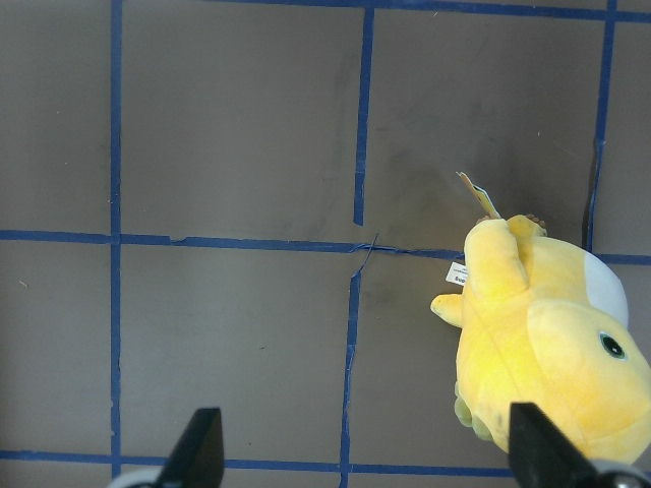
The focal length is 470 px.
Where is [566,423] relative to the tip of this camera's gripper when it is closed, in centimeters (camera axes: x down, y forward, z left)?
(4.6, 11.5, -12.8)

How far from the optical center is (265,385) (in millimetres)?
486

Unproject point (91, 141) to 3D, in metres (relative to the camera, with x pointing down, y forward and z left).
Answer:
(-0.102, 0.462, 0.231)

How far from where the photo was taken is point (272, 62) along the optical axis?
454 mm

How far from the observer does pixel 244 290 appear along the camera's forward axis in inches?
18.77

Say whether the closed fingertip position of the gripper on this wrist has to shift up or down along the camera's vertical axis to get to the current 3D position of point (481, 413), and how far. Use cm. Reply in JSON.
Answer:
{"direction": "down", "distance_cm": 5.3}

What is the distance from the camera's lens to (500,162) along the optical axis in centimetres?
46.4

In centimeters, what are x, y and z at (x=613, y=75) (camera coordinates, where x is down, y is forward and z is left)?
(-16.5, 45.6, -27.9)

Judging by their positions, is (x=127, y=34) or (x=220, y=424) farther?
(x=127, y=34)

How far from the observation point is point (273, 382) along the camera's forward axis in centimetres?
48.6

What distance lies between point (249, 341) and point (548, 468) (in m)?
0.389

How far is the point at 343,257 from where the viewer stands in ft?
1.553

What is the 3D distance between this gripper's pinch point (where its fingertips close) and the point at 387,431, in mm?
362

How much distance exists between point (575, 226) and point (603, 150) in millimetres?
78

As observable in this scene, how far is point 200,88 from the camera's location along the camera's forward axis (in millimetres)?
457

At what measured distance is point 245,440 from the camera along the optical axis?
49.2cm

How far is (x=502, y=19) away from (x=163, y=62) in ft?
1.078

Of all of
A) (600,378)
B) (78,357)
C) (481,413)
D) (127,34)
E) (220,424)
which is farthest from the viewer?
(78,357)

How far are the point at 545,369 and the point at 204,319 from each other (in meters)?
0.322

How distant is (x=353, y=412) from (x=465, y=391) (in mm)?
189

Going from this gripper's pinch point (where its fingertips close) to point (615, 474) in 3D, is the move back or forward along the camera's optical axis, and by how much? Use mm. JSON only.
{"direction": "back", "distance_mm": 57}

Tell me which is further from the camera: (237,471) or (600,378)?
(237,471)

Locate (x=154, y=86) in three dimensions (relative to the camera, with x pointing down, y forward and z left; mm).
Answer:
(-154, 457, 167)

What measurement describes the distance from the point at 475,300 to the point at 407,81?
228 mm

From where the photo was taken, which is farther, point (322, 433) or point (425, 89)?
point (322, 433)

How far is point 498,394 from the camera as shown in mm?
301

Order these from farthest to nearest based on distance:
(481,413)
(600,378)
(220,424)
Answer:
(481,413), (600,378), (220,424)
